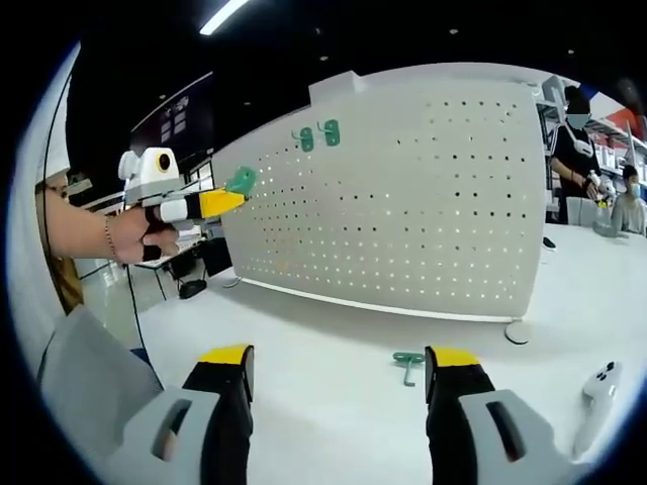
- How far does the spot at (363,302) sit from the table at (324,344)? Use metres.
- about 0.116 metres
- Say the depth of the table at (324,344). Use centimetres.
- about 31.2 centimetres
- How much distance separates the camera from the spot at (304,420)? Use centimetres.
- about 18.0 centimetres
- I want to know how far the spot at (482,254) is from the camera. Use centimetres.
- about 25.6 centimetres
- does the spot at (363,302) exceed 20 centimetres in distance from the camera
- yes
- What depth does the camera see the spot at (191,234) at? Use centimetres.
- about 75.1 centimetres
